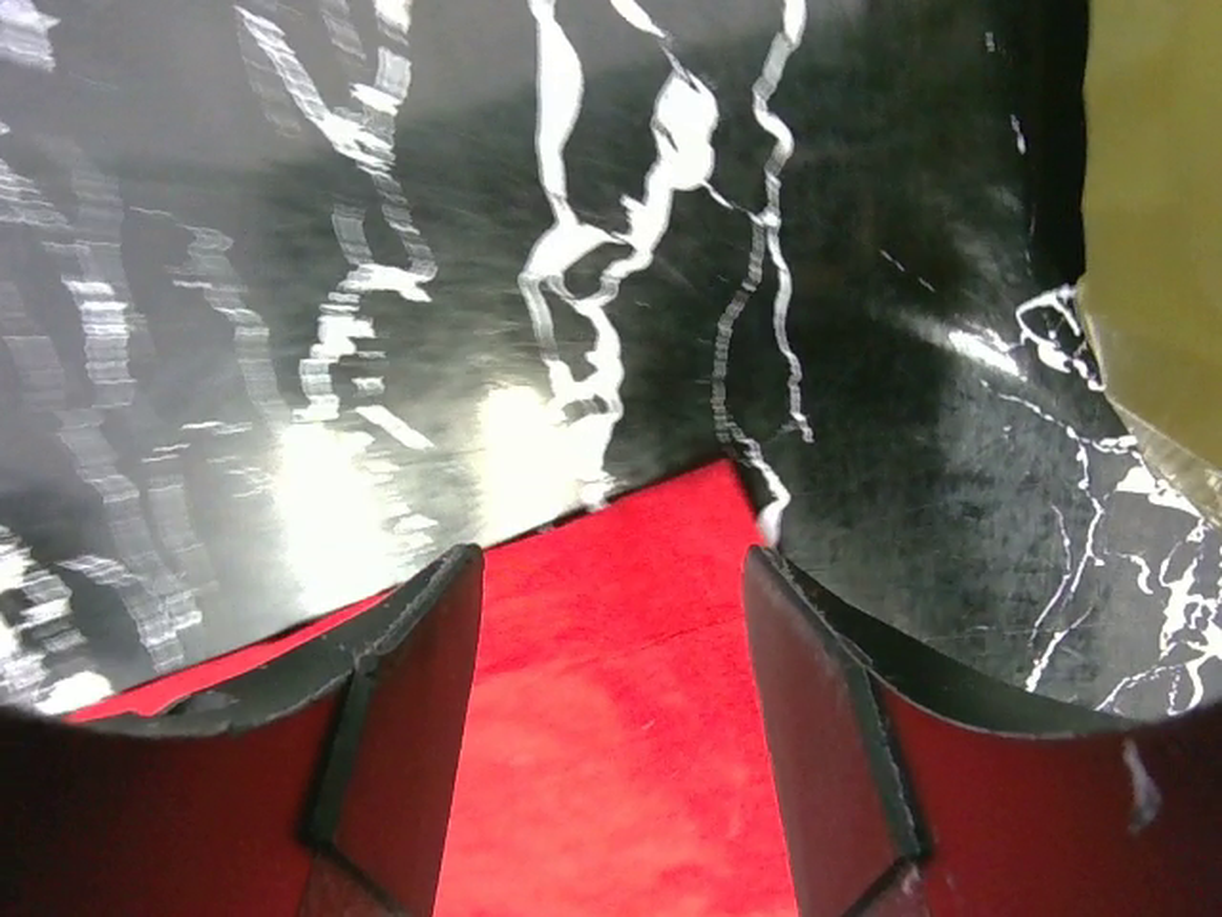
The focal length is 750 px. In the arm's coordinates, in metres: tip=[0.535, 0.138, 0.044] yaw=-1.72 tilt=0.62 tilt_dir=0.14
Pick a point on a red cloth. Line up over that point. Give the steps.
Red cloth: at (613, 793)
Where the gripper would land: (639, 509)
Offset right in the image ≈ -0.009 m
Offset up in the image ≈ -0.089 m
Image right, in the arm's axes = (cos(yaw), sin(yaw)) = (cos(-1.72), sin(-1.72)) = (-0.149, -0.989)
Image up, in the arm's axes = (-sin(yaw), cos(yaw)) = (0.989, -0.149)
Move = offset right × image right + offset up × image up = -0.009 × (-0.149, -0.989) + (-0.089) × (0.989, -0.149) = (-0.087, 0.022) m
Target = tip + move = (0.535, 0.138) + (-0.087, 0.022) = (0.448, 0.160) m
Distance to move = √((-0.087)² + 0.022²) = 0.090 m
Lined up before the move (within 0.02 m)? 0.090 ≥ 0.02, so no
